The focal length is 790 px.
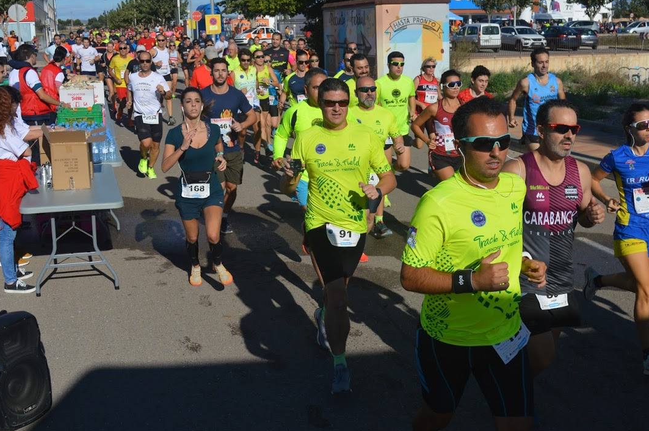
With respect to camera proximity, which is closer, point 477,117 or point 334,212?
point 477,117

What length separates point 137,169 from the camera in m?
14.0

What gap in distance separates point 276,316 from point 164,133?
13.1 metres

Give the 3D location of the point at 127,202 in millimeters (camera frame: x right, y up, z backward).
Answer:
(-2812, 193, -11316)

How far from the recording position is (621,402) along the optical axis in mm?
4957

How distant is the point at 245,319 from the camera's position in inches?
260

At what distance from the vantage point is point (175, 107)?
23.4m

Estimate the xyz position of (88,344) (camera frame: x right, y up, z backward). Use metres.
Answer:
(-1.81, -0.99, -6.08)

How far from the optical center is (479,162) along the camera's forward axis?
3355 mm

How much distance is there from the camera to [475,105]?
3.50m

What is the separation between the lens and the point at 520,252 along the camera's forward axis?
3.52m

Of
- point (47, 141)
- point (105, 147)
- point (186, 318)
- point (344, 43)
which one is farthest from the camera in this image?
point (344, 43)

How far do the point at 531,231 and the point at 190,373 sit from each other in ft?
8.55

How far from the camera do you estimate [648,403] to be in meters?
4.94

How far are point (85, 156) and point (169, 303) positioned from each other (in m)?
1.93

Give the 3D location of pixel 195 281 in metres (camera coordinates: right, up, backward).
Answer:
(-1.23, -0.63, -7.52)

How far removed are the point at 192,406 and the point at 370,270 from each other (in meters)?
3.29

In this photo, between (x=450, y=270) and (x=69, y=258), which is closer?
(x=450, y=270)

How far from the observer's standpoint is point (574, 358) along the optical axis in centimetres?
566

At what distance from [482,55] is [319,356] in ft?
116

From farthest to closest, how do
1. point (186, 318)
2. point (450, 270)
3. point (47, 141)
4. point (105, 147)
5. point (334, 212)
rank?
1. point (105, 147)
2. point (47, 141)
3. point (186, 318)
4. point (334, 212)
5. point (450, 270)

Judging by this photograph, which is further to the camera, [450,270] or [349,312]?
[349,312]

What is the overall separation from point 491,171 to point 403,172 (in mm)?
9655
